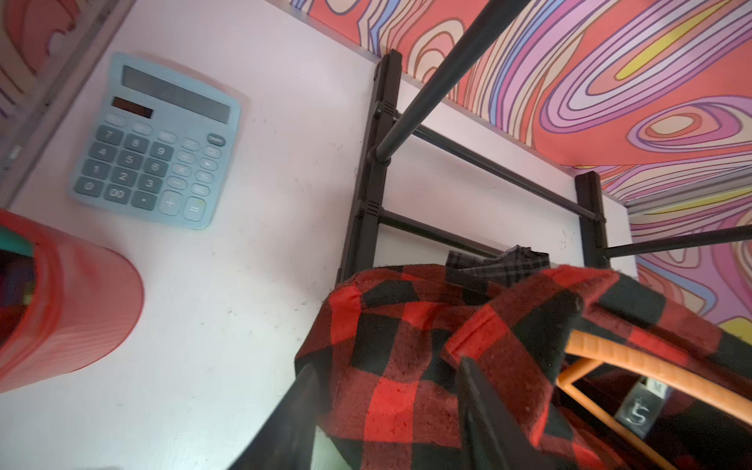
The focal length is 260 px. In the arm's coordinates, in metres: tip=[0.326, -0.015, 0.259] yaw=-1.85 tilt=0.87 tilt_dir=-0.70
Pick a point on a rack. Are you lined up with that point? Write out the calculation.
Rack: pixel (366, 182)
Spot straight below the gripper: (309, 350)
Offset right in the picture ≈ 0.083 m
Offset up in the picture ≈ 0.189 m
Picture right, in the arm's axes = (cos(yaw), sin(yaw)) = (cos(-1.85), sin(-1.85)) = (-0.276, -0.961)
Picture up, in the arm's axes = (-sin(yaw), cos(yaw)) = (0.961, -0.276)
Move = offset right × picture right + offset up × picture up = 0.083 × (-0.276, -0.961) + 0.189 × (0.961, -0.276) = (0.159, -0.132) m
Target = tip + move = (0.326, -0.015) + (0.159, -0.132) = (0.485, -0.147) m
Length of the move = √(0.159² + (-0.132)²) = 0.207 m
Lined up (within 0.02 m)? 0.207 ≥ 0.02, so no
